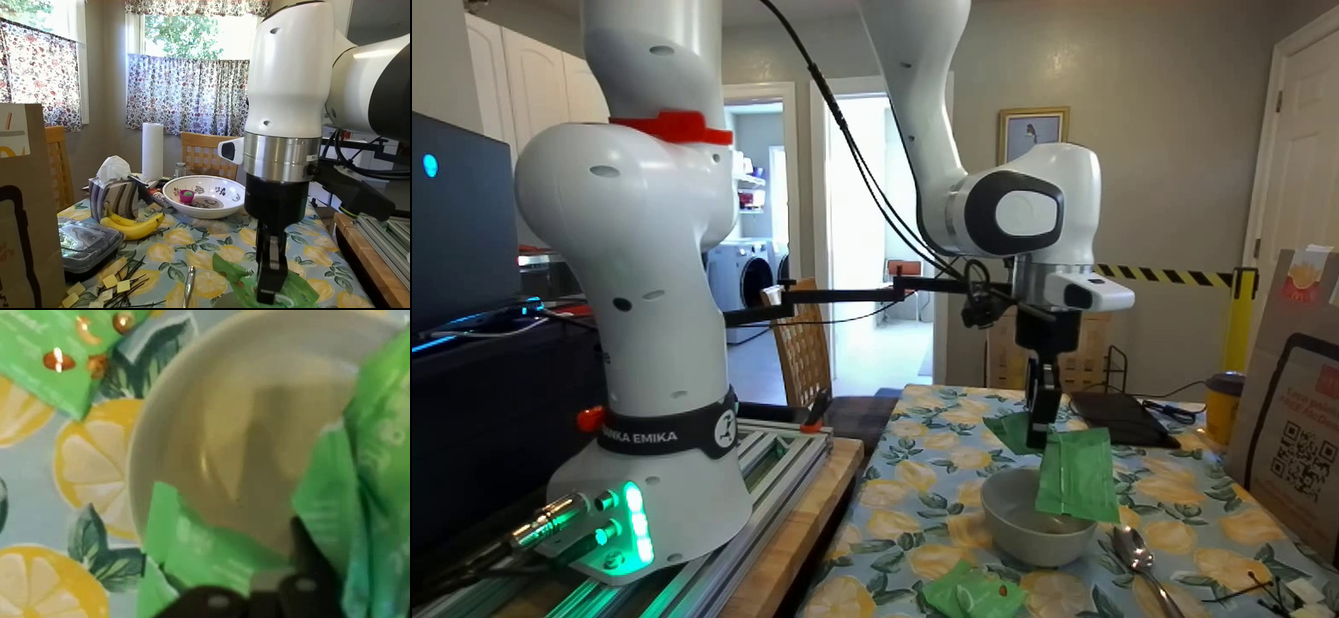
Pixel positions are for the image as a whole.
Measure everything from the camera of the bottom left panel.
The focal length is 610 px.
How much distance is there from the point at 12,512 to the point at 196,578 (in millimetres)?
178

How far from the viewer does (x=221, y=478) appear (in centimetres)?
30.9

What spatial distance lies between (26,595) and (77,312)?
0.16 meters

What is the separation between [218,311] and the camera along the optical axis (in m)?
0.29

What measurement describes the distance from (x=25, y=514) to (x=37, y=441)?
0.133ft

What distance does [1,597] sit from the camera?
341 mm

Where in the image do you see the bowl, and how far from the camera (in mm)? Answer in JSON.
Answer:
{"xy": [148, 405], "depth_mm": 250}

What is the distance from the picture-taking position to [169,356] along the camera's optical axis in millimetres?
298

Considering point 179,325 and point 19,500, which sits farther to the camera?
point 19,500

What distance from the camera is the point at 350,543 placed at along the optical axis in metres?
0.14

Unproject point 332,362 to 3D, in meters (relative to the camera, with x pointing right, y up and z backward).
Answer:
(0.060, 0.047, -0.285)

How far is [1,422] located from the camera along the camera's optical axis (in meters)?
0.32

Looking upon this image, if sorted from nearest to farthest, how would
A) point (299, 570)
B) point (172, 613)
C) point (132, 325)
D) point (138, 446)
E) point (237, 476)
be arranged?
point (172, 613), point (299, 570), point (138, 446), point (132, 325), point (237, 476)

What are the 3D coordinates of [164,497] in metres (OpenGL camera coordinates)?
(-0.012, -0.010, -0.184)

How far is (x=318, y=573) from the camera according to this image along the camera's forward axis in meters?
0.13

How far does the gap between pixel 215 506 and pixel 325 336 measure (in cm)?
10.1

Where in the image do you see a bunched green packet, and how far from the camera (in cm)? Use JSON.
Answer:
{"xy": [381, 464], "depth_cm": 14.2}

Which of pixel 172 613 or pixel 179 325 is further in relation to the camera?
pixel 179 325

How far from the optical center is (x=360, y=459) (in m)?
0.14
